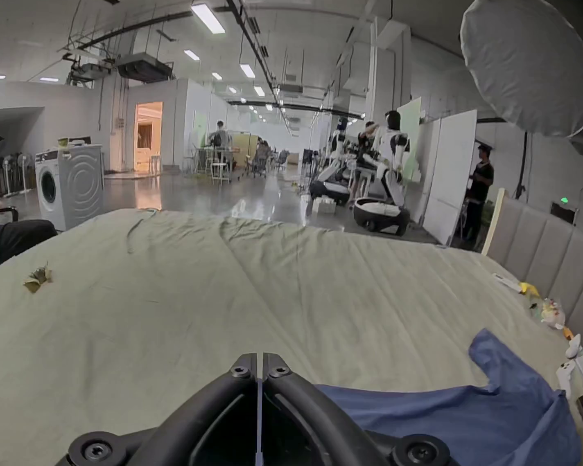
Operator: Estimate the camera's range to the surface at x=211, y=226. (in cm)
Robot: 82.5
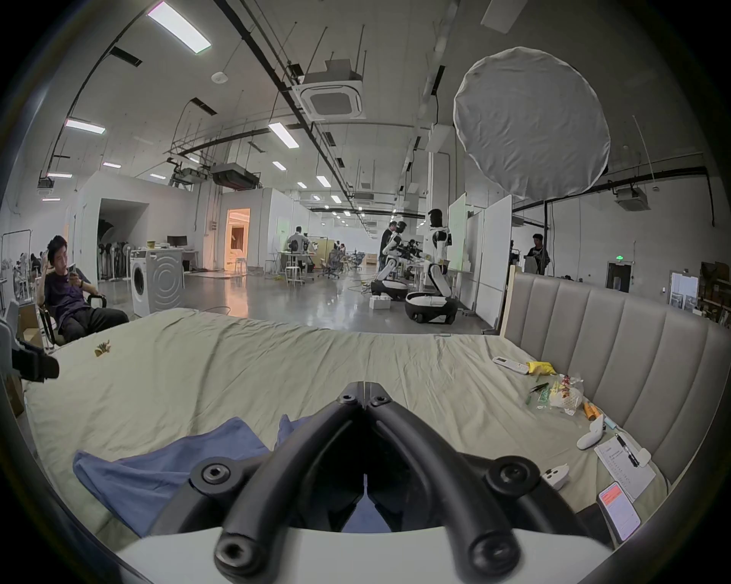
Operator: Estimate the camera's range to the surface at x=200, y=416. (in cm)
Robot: 33.2
